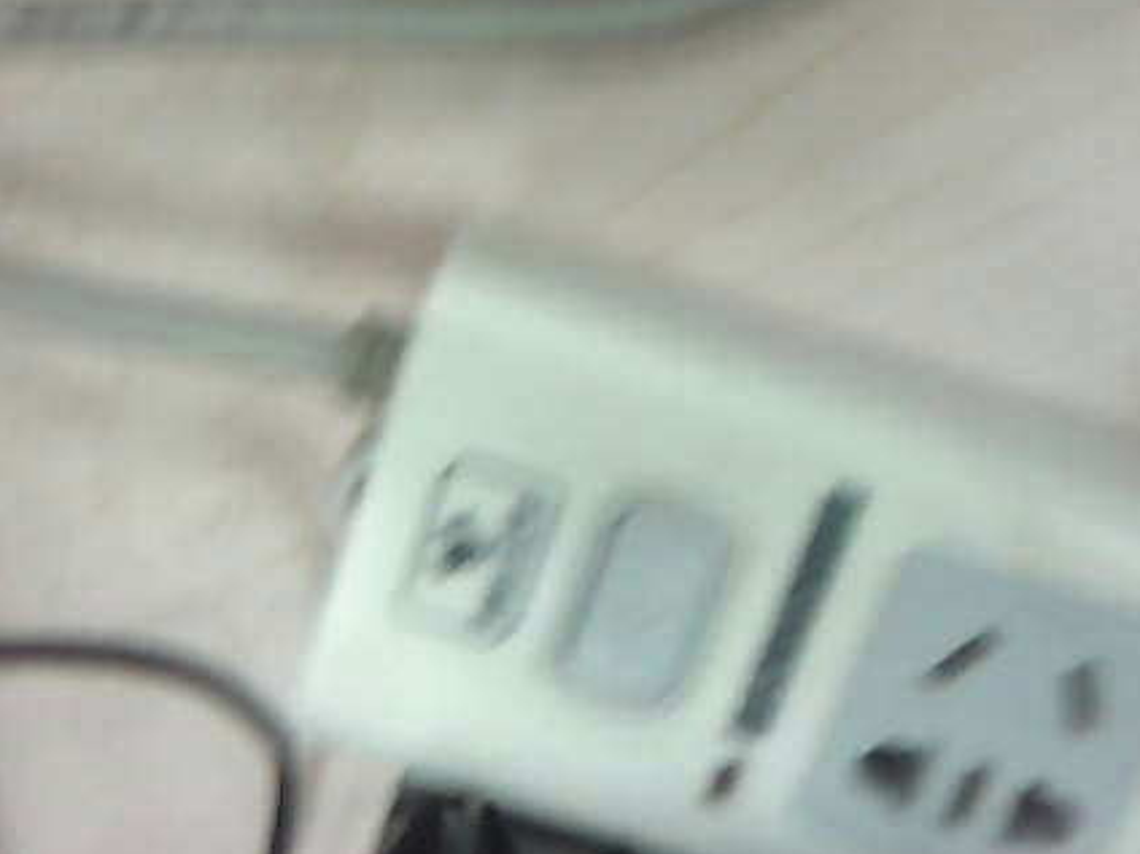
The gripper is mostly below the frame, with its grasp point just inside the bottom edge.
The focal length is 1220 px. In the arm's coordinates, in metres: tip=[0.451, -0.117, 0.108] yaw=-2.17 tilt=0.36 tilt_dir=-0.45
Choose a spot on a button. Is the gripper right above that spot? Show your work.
Button: at (642, 604)
Spot straight below the gripper: (509, 646)
Offset right in the image ≈ 0.014 m
Offset up in the image ≈ 0.006 m
Image right, in the arm's axes = (cos(yaw), sin(yaw)) = (cos(-2.17), sin(-2.17)) = (-0.564, -0.826)
Image up, in the arm's axes = (-sin(yaw), cos(yaw)) = (0.826, -0.564)
Move = offset right × image right + offset up × image up = 0.014 × (-0.564, -0.826) + 0.006 × (0.826, -0.564) = (-0.003, -0.015) m
New position = tip + move = (0.451, -0.117) + (-0.003, -0.015) = (0.448, -0.132) m
Distance to move = √((-0.003)² + (-0.015)²) = 0.015 m
Lined up (within 0.02 m)? 0.015 < 0.02, so yes
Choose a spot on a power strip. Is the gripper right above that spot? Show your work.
Power strip: at (826, 658)
Spot straight below the gripper: (509, 646)
Offset right in the image ≈ 0.034 m
Offset up in the image ≈ 0.000 m
Image right, in the arm's axes = (cos(yaw), sin(yaw)) = (cos(-2.17), sin(-2.17)) = (-0.564, -0.826)
Image up, in the arm's axes = (-sin(yaw), cos(yaw)) = (0.826, -0.564)
Move = offset right × image right + offset up × image up = 0.034 × (-0.564, -0.826) + 0.000 × (0.826, -0.564) = (-0.019, -0.028) m
New position = tip + move = (0.451, -0.117) + (-0.019, -0.028) = (0.432, -0.145) m
Distance to move = √((-0.019)² + (-0.028)²) = 0.034 m
Lined up (within 0.02 m)? 0.034 ≥ 0.02, so no
